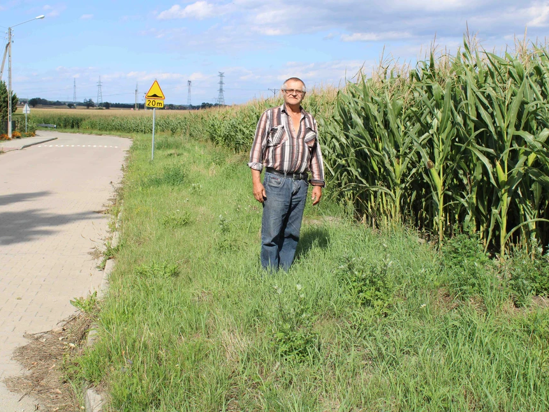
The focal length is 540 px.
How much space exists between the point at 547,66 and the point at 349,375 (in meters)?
3.56

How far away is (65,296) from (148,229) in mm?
2493

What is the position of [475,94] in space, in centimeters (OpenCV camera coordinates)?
(199, -110, 530)

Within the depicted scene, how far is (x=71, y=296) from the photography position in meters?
5.75

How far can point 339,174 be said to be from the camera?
27.8 ft

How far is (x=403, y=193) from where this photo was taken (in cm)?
677

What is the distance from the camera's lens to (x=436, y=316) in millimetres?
4051

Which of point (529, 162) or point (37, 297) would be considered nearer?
point (529, 162)

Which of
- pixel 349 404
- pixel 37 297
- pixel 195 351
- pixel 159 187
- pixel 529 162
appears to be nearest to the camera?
pixel 349 404

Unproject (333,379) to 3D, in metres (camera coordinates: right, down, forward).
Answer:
(0.37, 1.08, 3.35)

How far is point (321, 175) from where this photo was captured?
212 inches

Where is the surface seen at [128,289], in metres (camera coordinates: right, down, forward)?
(-1.40, 0.81, 5.21)

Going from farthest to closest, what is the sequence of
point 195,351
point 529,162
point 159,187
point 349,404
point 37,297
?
point 159,187 → point 37,297 → point 529,162 → point 195,351 → point 349,404

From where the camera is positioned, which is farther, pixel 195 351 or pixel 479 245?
pixel 479 245

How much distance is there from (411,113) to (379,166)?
83 centimetres

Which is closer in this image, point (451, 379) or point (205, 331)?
point (451, 379)

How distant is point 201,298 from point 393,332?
6.12ft

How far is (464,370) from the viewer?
126 inches

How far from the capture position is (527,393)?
9.68ft

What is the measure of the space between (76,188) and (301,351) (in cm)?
1158

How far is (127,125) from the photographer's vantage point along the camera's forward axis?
6179 cm

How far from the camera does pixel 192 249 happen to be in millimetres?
6756

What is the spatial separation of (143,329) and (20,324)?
4.86 ft
